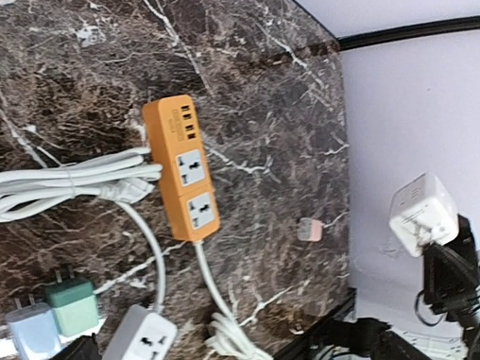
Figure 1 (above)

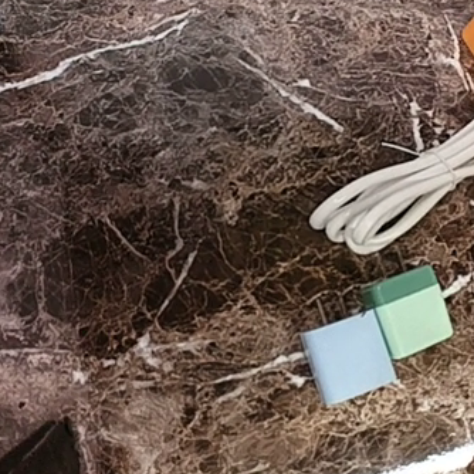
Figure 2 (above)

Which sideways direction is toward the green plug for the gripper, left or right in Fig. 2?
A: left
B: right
B
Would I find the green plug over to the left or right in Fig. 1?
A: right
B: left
B
